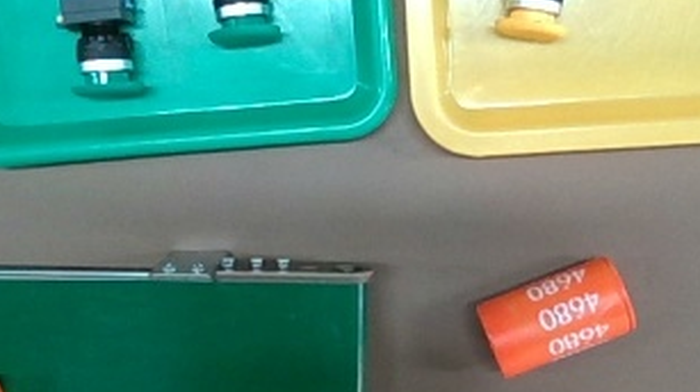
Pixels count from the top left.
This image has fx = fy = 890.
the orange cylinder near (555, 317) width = 4.6 cm
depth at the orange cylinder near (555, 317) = 49.0 cm
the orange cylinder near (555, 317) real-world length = 8.3 cm
